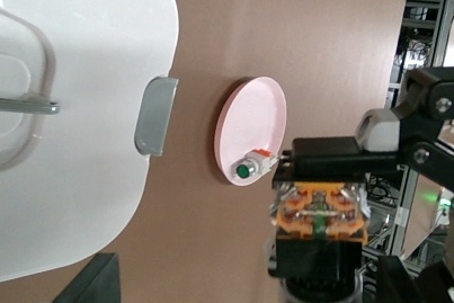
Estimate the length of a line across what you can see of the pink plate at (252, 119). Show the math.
True size: about 18.4 cm
Edge pixels: (236, 185), (263, 76)
Apparent size = sqrt((263 - 236)^2 + (185 - 76)^2) = 112 px
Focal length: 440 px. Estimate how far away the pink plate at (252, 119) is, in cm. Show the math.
Distance = focal length * true size / apparent size = 440 * 18.4 / 112 = 72.3 cm
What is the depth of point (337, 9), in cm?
91.7
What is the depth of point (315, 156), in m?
0.176
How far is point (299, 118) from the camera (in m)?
0.878
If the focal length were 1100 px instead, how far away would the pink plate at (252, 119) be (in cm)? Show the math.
Distance = focal length * true size / apparent size = 1100 * 18.4 / 112 = 180.7 cm
